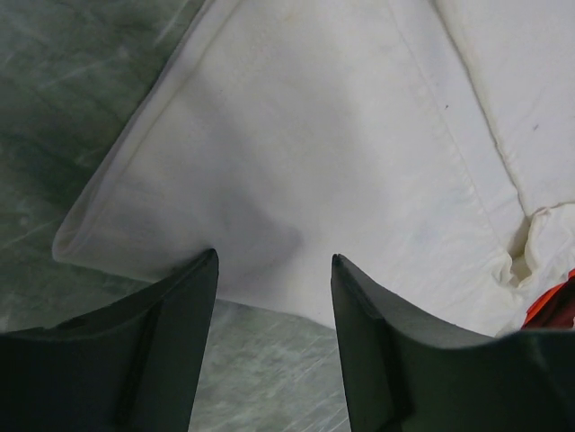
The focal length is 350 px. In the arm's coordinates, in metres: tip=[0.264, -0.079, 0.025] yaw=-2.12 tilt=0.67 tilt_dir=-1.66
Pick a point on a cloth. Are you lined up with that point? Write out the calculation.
Cloth: pixel (308, 130)
Where the gripper would land, going straight down: (256, 244)
Gap right in the image ≈ 0.025 m
Gap up in the image ≈ 0.048 m
Image right, in the arm's axes = (cos(yaw), sin(yaw)) = (cos(-2.12), sin(-2.12)) = (-0.522, -0.853)
Image up, in the arm's axes = (-sin(yaw), cos(yaw)) = (0.853, -0.522)
Move = gap right × image right + gap up × image up = 0.025 × (-0.522, -0.853) + 0.048 × (0.853, -0.522) = (0.028, -0.046) m
Goal = tip + move = (0.264, -0.079) + (0.028, -0.046) = (0.292, -0.125) m
Length of the move = √(0.028² + (-0.046)²) = 0.054 m
Lined up (within 0.02 m)? 0.054 ≥ 0.02, so no
